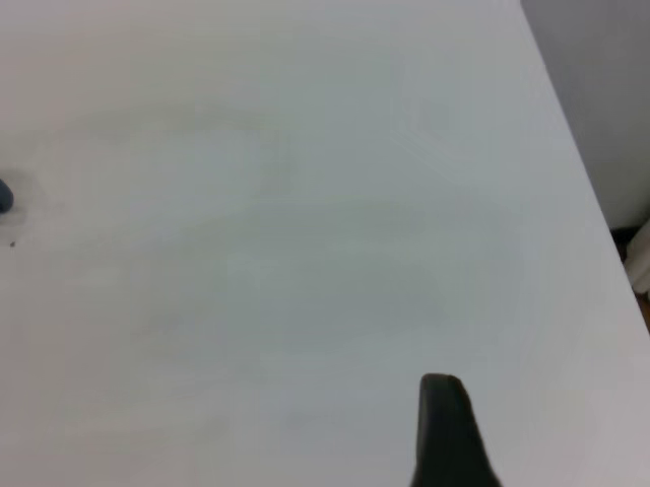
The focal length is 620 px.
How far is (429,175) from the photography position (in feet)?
1.866

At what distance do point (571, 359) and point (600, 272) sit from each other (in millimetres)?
86

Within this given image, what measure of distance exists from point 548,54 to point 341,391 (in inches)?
29.35

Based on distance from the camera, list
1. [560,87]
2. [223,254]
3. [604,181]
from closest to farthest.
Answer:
[223,254] < [560,87] < [604,181]

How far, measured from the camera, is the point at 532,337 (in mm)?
498

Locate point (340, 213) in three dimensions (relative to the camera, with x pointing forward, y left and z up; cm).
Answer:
(54.9, -1.9, 3.1)

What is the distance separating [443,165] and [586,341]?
0.642 feet

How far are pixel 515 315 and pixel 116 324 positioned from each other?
12.71 inches

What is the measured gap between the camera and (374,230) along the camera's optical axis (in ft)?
1.775

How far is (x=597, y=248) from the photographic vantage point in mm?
537

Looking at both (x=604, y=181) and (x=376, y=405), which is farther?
(x=604, y=181)

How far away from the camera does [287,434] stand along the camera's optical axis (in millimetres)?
460

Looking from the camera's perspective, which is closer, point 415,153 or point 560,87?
point 415,153

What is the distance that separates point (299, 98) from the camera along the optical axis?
607 mm

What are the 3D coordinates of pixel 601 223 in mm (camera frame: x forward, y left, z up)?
(547, -248, 22)

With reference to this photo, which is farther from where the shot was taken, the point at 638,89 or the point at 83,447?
the point at 638,89

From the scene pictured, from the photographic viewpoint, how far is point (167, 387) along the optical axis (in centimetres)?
47.5

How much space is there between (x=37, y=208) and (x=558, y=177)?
0.467 metres

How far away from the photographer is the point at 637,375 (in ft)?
1.593

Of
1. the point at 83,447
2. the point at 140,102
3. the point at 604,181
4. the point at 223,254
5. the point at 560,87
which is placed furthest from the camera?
the point at 604,181

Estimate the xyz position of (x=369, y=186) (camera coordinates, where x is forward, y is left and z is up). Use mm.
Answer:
(562, -45, 57)

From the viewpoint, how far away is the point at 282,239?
21.07 inches

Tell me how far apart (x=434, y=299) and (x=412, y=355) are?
0.052 m
